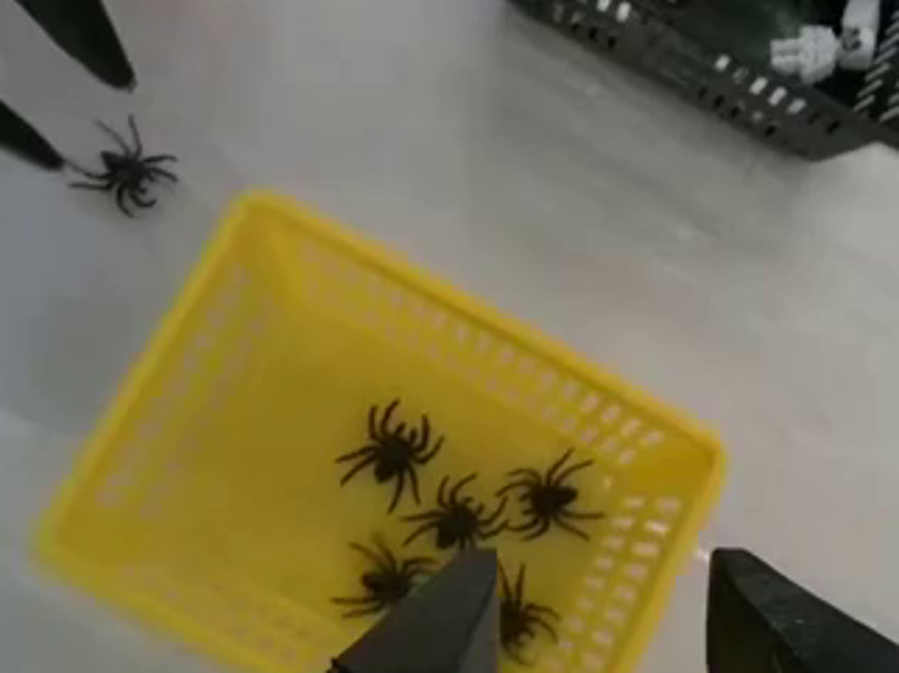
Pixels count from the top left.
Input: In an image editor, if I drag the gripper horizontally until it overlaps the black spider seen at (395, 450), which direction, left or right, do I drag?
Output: left
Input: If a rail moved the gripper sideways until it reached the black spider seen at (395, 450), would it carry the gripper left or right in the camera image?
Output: left
